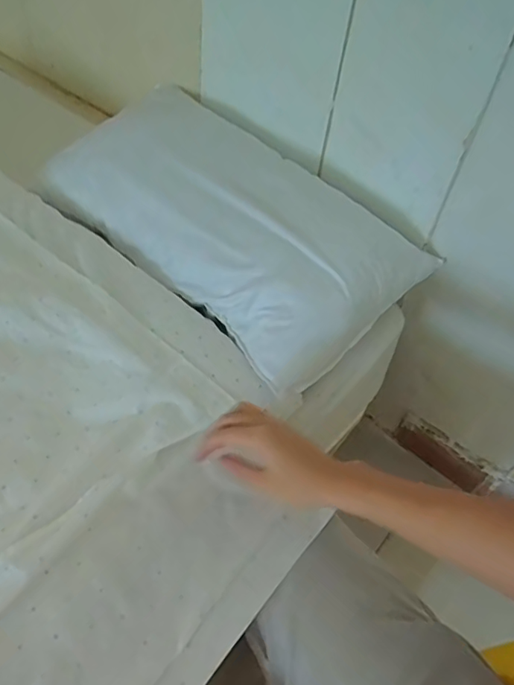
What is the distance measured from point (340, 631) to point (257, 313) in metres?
0.398

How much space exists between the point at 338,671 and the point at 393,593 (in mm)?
96

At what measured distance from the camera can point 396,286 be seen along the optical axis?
0.827 m

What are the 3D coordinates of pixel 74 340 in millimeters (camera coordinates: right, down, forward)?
(-242, -2, 691)

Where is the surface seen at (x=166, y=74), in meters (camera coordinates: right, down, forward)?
(-0.210, -0.624, 1.212)

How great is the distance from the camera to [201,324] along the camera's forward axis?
2.466 ft

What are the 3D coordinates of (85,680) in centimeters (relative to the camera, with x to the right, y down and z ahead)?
(-16.4, 32.4, 49.9)

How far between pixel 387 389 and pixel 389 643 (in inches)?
31.06

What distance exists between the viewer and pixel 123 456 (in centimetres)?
59.7

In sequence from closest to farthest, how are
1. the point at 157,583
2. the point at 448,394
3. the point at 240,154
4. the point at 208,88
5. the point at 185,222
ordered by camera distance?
the point at 157,583 < the point at 185,222 < the point at 240,154 < the point at 208,88 < the point at 448,394

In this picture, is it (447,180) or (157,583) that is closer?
(157,583)

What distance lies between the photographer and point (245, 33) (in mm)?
918

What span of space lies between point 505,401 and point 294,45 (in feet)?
2.648

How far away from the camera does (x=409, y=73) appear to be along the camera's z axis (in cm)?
79.9

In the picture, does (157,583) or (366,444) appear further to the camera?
(366,444)

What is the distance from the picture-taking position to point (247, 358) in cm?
72.1

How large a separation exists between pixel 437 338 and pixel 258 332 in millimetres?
554

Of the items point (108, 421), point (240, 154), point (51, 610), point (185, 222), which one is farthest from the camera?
point (240, 154)

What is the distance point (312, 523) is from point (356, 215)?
0.495m

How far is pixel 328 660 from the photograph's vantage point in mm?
542

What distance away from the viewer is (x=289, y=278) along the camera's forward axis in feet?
2.377

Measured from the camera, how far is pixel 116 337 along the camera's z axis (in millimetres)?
698

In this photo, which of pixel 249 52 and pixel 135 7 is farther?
pixel 135 7
